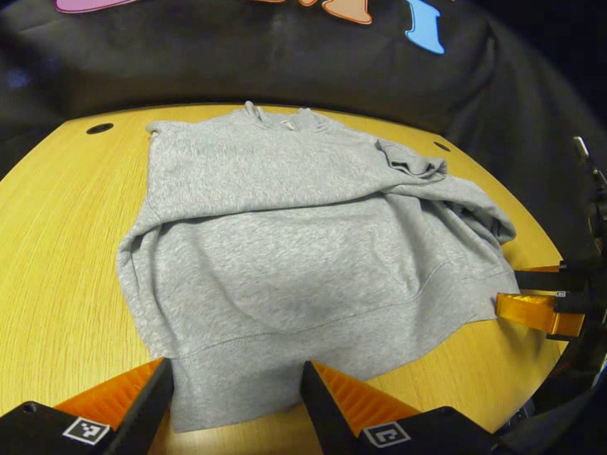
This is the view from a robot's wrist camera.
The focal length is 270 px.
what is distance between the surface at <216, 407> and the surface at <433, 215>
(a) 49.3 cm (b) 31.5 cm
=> (b)
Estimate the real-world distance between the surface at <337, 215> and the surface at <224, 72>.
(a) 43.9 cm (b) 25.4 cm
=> (a)
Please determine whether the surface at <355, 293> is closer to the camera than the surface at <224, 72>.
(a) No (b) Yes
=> (b)
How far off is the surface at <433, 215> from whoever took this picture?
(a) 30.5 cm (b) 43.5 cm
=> (a)
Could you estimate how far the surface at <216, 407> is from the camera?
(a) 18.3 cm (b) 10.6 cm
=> (b)
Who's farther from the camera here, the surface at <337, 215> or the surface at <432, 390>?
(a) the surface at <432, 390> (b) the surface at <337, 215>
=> (b)
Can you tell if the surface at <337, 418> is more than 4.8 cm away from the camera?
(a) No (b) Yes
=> (b)
